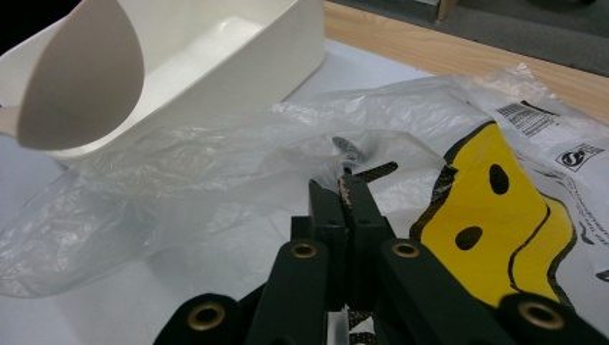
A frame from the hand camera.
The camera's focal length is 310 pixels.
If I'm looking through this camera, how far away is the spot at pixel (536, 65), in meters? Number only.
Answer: 0.328
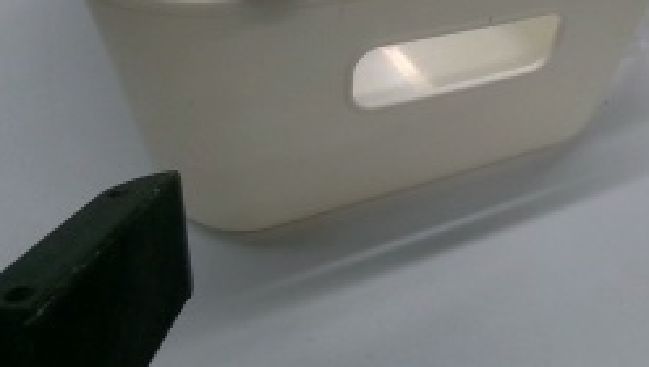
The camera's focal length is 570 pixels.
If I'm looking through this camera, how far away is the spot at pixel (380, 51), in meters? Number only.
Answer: 0.278
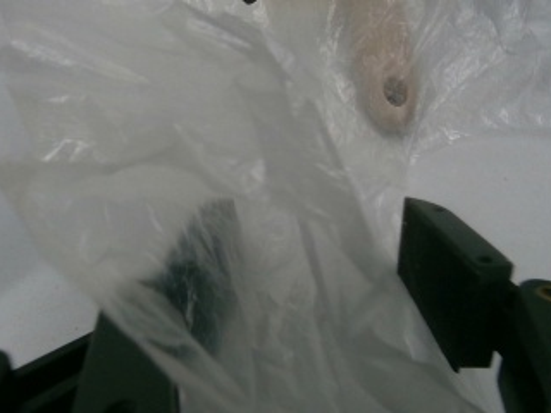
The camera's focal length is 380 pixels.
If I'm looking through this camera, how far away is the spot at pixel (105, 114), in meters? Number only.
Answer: 0.119
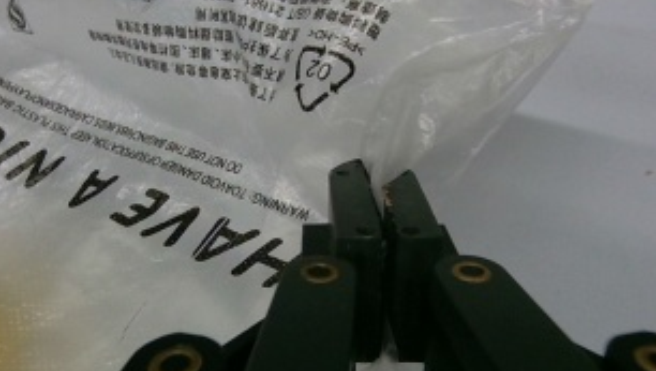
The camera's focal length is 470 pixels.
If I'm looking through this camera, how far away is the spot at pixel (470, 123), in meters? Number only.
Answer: 0.123
